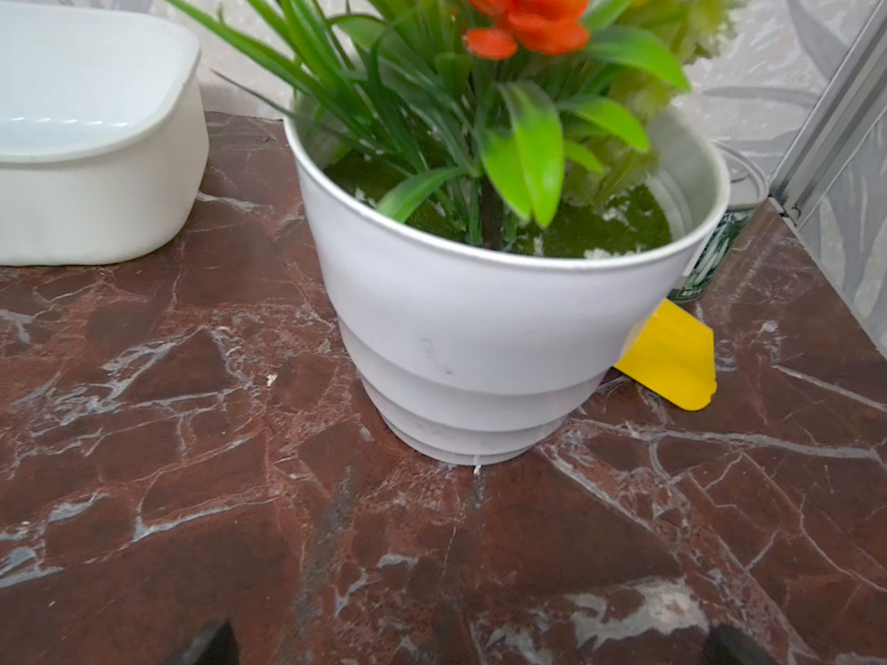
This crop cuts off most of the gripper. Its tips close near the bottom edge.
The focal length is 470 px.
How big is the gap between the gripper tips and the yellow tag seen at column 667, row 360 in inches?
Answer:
The yellow tag seen at column 667, row 360 is 7.6 inches away.
